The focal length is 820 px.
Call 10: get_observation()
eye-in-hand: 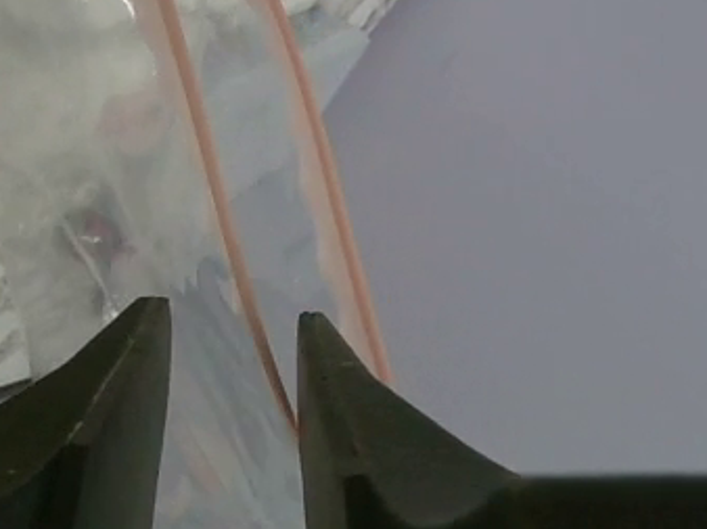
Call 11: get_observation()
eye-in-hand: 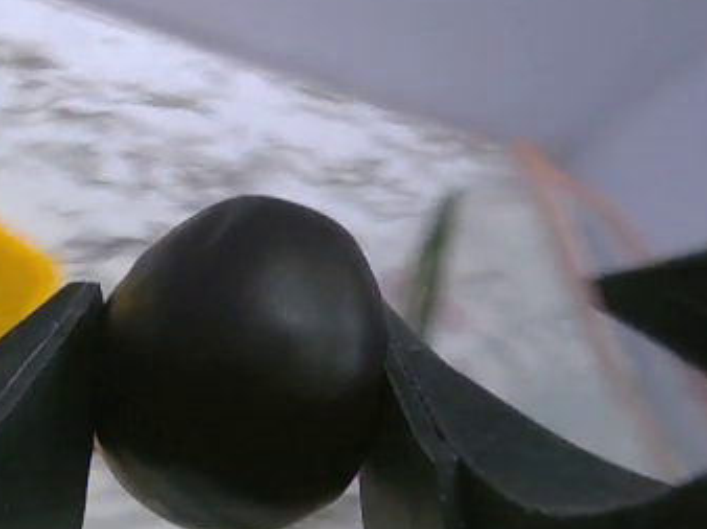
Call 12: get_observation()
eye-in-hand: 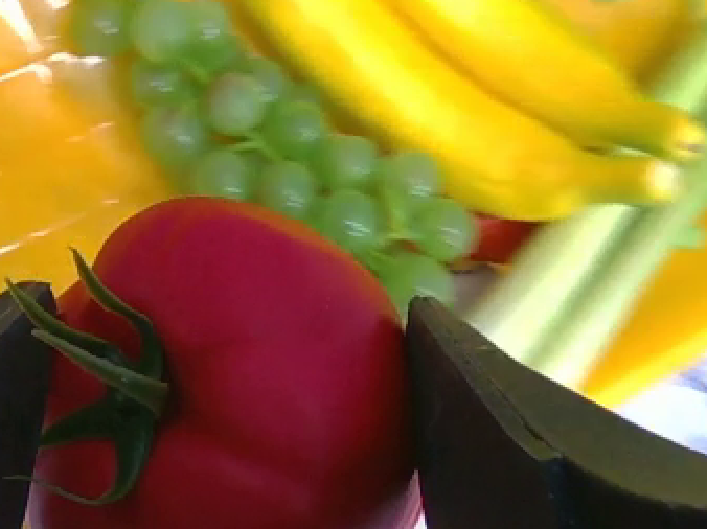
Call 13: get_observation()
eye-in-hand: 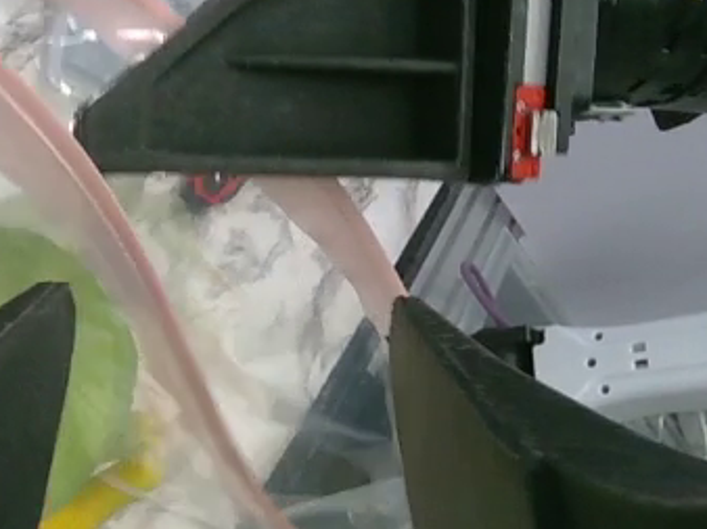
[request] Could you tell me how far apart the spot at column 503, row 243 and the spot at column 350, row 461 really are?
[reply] 34 cm
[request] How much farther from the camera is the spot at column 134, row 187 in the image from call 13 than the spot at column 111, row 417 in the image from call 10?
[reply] 45 cm
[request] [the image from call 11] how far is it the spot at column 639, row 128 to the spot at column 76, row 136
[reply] 71 cm
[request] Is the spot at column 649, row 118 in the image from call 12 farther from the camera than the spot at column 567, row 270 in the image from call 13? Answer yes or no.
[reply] no
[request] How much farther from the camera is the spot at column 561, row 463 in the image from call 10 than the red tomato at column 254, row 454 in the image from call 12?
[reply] 69 cm
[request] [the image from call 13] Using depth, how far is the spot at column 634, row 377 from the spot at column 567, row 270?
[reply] 39 cm
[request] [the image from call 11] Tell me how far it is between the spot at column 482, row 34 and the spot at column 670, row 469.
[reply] 51 cm
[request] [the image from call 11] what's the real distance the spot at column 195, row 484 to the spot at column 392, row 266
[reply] 69 cm
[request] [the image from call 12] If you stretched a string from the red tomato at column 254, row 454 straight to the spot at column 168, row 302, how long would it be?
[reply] 3 cm
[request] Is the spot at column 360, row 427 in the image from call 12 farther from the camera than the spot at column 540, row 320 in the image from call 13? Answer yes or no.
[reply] no
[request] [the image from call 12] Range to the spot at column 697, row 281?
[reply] 32 cm
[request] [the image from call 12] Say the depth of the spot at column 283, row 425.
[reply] 12 cm
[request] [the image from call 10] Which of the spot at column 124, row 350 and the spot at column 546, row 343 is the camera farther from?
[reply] the spot at column 546, row 343
